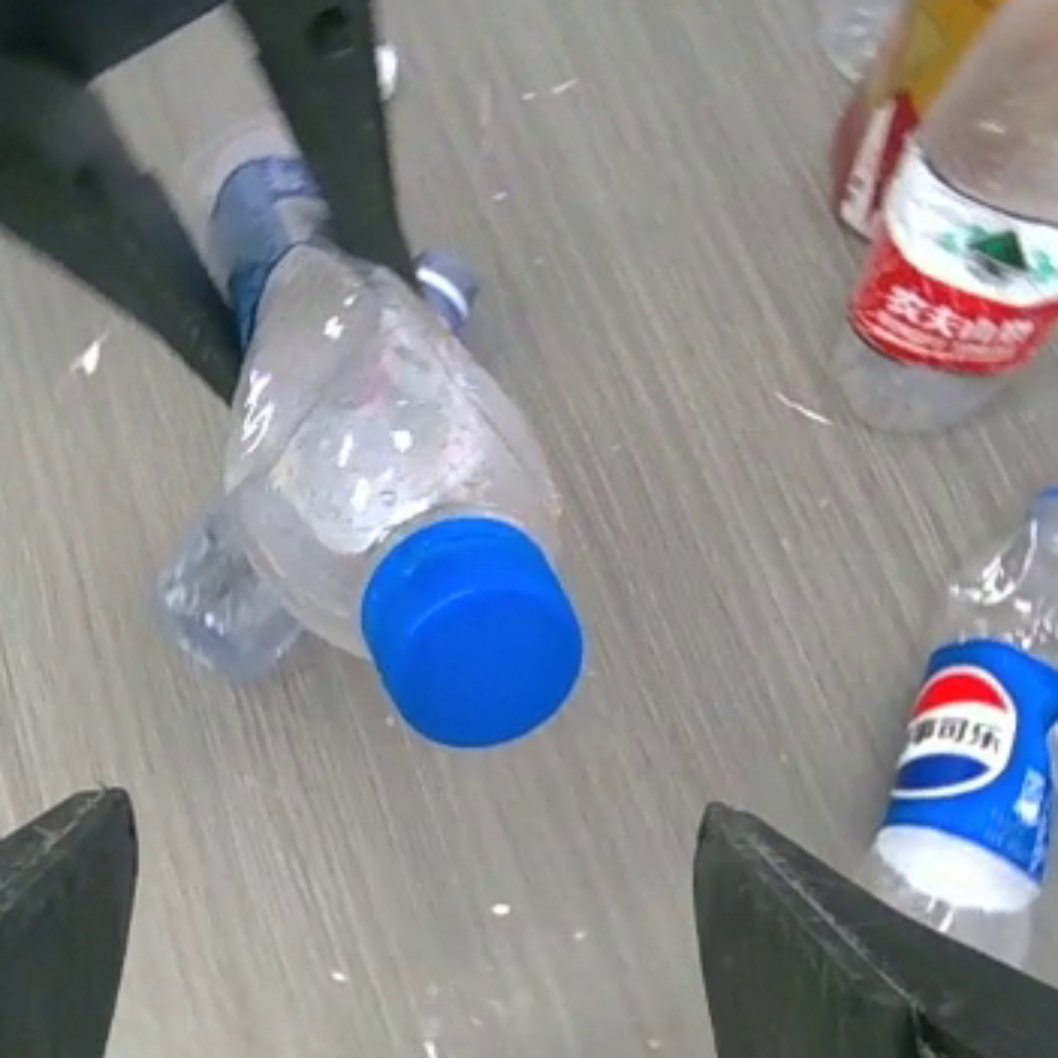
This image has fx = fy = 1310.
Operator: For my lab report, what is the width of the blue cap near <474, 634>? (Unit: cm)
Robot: 2.9
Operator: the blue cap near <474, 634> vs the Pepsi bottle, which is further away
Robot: Pepsi bottle
